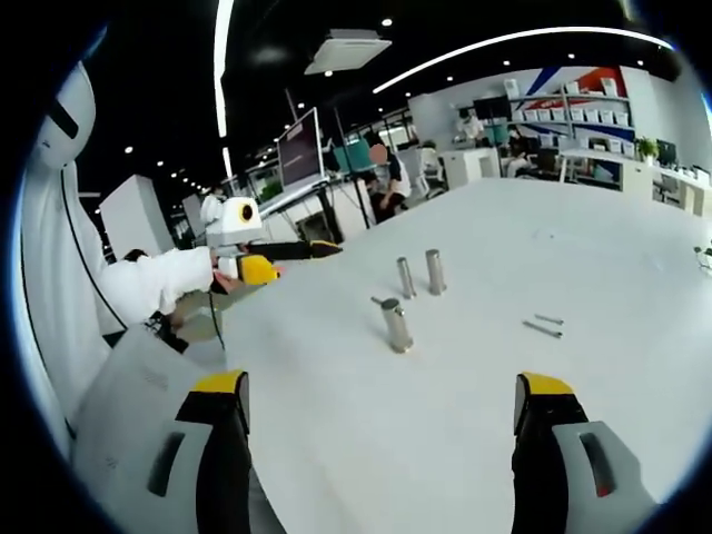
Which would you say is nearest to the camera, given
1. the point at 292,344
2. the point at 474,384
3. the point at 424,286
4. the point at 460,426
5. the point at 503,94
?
the point at 460,426

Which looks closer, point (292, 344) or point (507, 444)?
point (507, 444)

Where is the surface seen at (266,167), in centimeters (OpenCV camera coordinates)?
(-225.8, -226.4, 440.2)

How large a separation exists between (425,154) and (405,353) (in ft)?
11.28

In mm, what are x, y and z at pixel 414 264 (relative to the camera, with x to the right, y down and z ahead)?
(80, -14, 429)

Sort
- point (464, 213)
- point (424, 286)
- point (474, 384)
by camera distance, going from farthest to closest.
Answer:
point (464, 213)
point (424, 286)
point (474, 384)

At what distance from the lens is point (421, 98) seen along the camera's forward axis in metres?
4.52

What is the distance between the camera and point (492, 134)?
9.759ft

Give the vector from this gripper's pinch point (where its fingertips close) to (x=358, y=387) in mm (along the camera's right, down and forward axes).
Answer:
(-17, 59, 101)

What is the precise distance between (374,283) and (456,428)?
286 mm

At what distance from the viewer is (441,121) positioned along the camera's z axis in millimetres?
4515

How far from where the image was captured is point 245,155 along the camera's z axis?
413.8 centimetres

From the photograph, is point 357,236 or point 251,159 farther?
point 251,159

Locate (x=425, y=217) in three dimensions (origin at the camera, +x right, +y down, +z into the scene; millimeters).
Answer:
(157, -157, 657)

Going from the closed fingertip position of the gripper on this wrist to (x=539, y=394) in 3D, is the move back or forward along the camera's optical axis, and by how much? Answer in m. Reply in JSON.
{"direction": "back", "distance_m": 0.060}

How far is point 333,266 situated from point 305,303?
13.3 cm

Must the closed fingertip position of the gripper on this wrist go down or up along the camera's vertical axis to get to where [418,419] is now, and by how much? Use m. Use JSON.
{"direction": "down", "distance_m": 0.068}

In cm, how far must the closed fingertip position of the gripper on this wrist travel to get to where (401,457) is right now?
9.3

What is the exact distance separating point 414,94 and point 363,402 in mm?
6273

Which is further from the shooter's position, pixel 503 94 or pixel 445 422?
pixel 503 94

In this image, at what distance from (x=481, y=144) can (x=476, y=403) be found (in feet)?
14.41

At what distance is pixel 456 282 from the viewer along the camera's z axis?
1.124 feet

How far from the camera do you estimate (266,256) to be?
32.1 centimetres

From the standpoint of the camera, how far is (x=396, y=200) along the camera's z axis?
2.31 m

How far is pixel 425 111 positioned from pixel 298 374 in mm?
6072

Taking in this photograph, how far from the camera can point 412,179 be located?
256.1 centimetres

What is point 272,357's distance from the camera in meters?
0.30
